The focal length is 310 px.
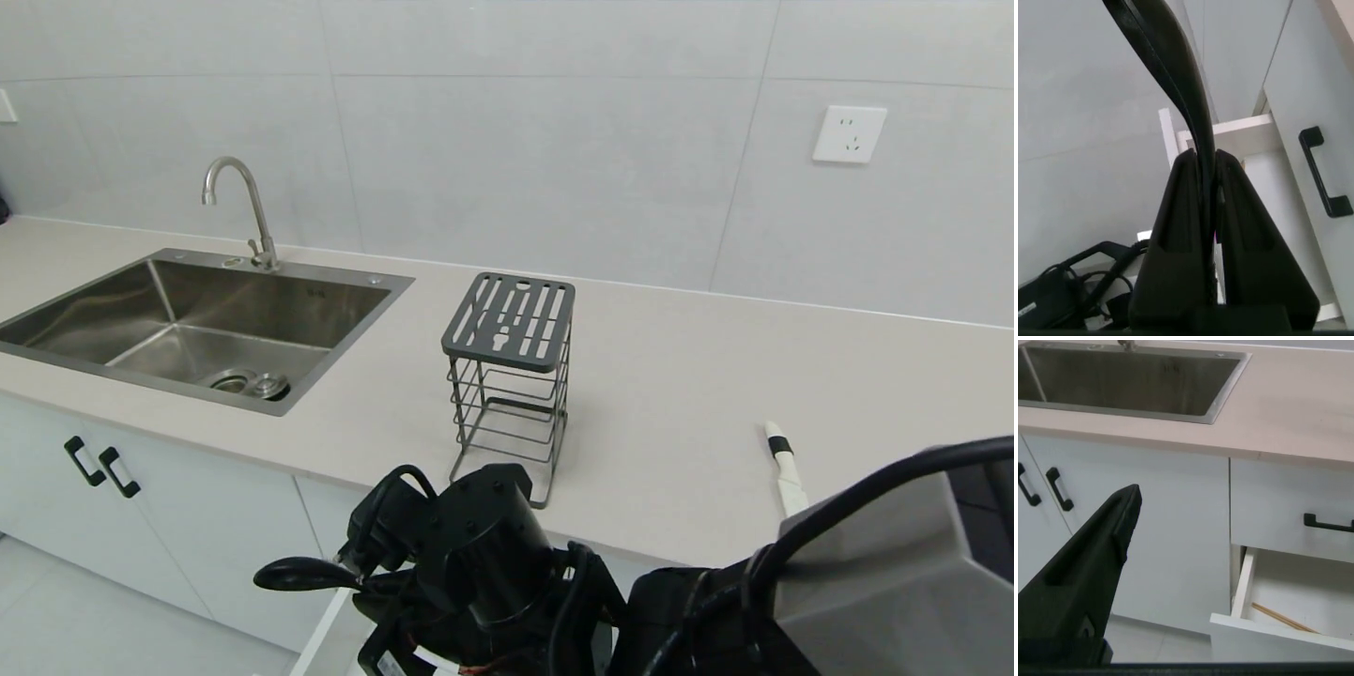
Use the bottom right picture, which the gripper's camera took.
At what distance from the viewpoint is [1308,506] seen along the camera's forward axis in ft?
1.63

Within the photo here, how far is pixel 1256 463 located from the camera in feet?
1.56

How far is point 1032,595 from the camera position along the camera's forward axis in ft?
0.27

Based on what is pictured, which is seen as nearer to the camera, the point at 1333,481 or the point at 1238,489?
the point at 1333,481

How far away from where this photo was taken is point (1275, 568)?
0.76 m

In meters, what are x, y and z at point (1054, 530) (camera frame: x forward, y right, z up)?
(0.779, -0.305, -0.054)

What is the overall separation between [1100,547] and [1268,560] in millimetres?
731

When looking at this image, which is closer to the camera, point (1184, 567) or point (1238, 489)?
point (1238, 489)

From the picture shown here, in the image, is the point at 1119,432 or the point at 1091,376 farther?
the point at 1091,376

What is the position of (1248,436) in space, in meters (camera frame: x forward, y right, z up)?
(0.480, 0.099, 0.114)

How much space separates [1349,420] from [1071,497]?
56.0 cm

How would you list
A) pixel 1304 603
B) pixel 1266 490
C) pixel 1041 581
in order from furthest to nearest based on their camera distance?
pixel 1304 603 > pixel 1266 490 > pixel 1041 581

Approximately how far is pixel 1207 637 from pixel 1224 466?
0.68m

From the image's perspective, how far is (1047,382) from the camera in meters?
1.03

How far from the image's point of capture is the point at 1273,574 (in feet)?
2.45

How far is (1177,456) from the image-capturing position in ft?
1.69

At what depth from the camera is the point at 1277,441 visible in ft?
1.51

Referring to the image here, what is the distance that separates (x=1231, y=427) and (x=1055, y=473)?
35.1cm

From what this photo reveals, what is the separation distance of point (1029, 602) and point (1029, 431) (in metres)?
0.56

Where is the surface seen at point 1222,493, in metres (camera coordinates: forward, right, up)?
(0.537, 0.064, 0.025)

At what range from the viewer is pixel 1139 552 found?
0.73 m

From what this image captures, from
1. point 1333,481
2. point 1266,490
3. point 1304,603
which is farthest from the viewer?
point 1304,603

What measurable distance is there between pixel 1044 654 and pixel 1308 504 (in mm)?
486
